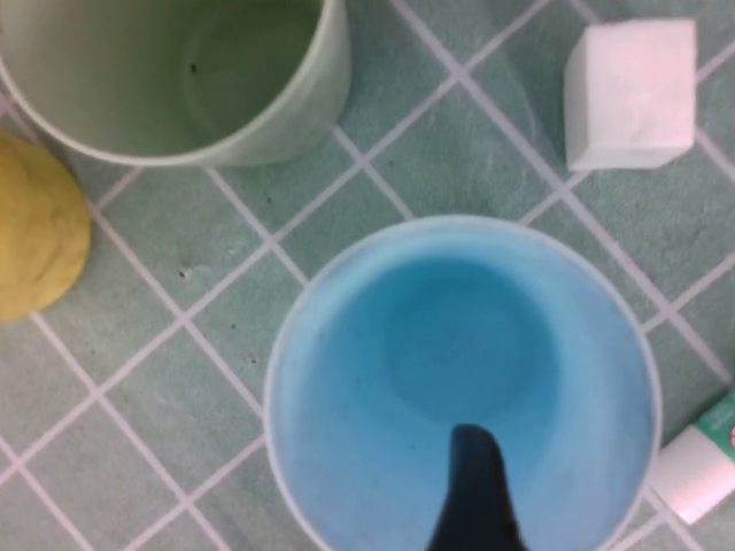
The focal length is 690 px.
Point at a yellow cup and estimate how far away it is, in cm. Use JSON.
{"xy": [35, 224], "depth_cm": 19.5}
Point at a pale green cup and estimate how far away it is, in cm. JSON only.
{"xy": [173, 69], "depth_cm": 23.1}
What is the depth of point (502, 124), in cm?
22.3
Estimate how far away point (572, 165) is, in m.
0.210
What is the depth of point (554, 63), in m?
0.221
